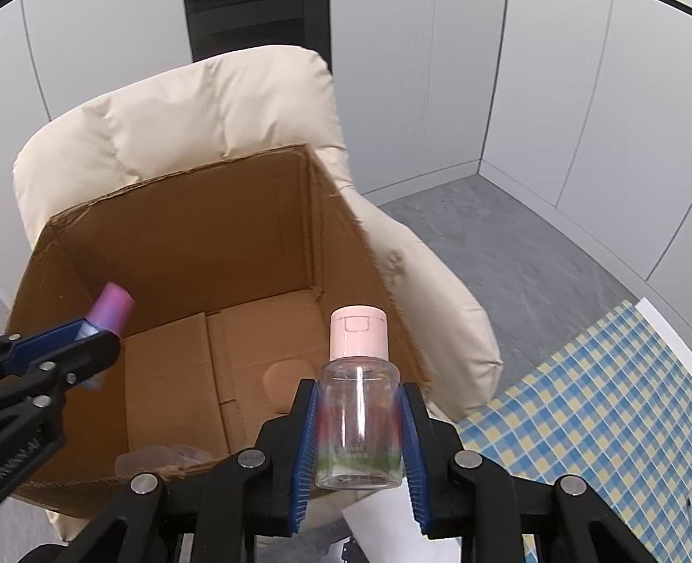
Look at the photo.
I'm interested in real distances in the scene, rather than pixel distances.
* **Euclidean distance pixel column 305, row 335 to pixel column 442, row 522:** 0.387 m
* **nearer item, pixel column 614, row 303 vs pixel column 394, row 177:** Pixel column 614, row 303
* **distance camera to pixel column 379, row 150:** 1.173 m
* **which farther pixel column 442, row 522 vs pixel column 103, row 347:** Pixel column 103, row 347
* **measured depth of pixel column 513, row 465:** 0.281 m
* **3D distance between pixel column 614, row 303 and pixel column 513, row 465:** 1.058 m
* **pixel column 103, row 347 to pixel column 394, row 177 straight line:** 1.271 m
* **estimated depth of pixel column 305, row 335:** 0.439 m
